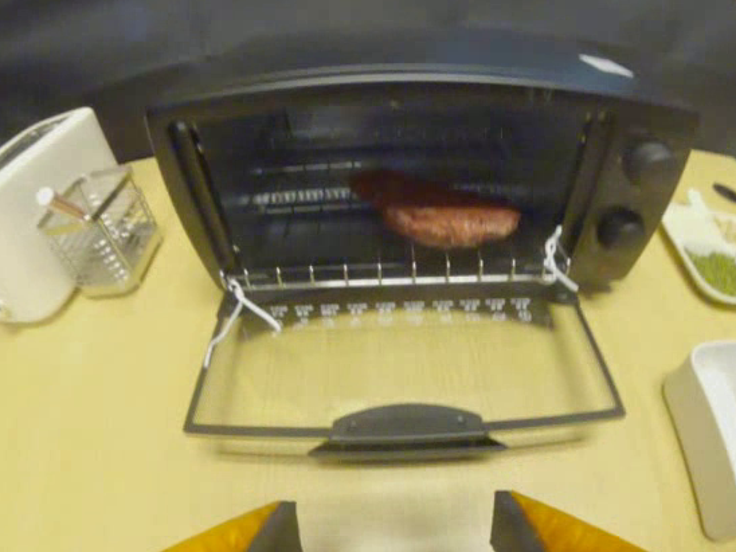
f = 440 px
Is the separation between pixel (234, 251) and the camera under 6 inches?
No

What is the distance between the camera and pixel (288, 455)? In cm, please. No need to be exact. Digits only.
24

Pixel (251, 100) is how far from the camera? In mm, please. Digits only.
219

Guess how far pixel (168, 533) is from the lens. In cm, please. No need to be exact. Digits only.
20

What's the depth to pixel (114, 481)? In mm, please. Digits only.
232

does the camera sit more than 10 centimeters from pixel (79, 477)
Yes

